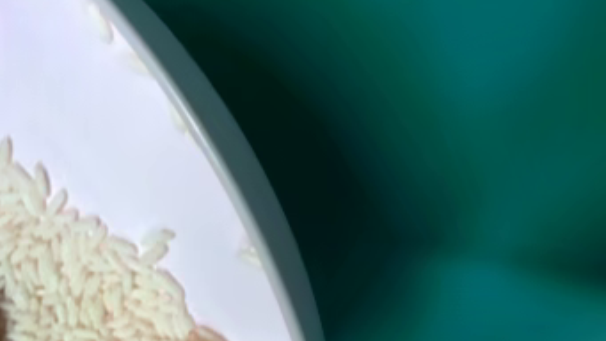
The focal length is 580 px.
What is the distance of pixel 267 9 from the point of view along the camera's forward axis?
5.84 inches

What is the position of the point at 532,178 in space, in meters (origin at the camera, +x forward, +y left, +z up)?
(0.115, -0.046, -0.002)

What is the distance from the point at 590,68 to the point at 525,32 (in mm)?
14

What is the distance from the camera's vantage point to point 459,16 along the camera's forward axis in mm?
118

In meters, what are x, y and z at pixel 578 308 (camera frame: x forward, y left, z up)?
(0.114, -0.057, -0.028)

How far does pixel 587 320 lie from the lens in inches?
4.45

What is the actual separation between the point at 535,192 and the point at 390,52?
0.044m

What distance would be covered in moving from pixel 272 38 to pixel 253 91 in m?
0.015

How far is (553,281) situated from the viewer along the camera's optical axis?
0.116 meters

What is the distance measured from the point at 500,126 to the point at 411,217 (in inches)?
1.18

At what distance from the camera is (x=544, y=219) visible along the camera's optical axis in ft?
0.376

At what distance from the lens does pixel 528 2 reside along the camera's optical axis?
10.9 cm

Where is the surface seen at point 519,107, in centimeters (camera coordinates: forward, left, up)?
(11.4, -4.3, 1.2)

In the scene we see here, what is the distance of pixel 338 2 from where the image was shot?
13.5 cm

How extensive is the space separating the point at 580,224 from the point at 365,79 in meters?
0.056

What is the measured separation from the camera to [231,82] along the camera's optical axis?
0.159 m

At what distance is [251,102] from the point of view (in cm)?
15.6
